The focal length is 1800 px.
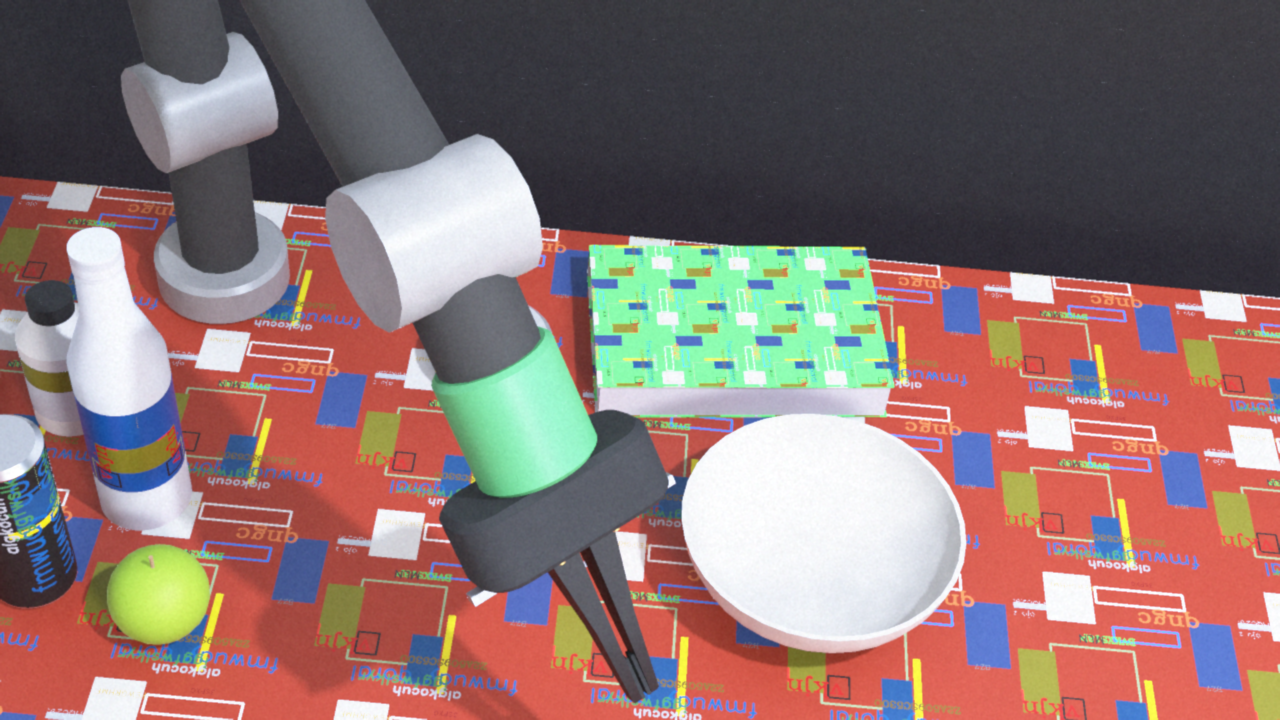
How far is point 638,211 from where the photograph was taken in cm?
165.7

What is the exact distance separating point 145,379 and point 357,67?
0.306 metres

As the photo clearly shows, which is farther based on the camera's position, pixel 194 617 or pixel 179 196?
pixel 179 196

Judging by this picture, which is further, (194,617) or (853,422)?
(853,422)

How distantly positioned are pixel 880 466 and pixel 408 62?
0.589m

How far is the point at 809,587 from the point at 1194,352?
39.1 centimetres

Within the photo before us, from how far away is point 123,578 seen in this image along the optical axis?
1100 mm

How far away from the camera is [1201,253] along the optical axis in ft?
5.412

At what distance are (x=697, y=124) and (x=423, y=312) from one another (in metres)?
0.754

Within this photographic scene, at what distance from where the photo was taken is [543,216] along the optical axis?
65.73 inches

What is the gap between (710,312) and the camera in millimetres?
1319

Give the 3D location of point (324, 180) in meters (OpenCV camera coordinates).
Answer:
(-0.290, -0.165, 1.655)

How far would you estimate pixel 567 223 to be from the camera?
1.674 metres

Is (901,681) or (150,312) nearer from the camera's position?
(901,681)

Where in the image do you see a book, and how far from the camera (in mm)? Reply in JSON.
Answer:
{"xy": [736, 331], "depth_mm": 1307}

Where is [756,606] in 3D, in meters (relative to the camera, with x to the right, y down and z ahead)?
(0.076, 0.161, 1.175)

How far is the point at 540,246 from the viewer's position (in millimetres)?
881

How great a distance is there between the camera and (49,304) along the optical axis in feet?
3.852
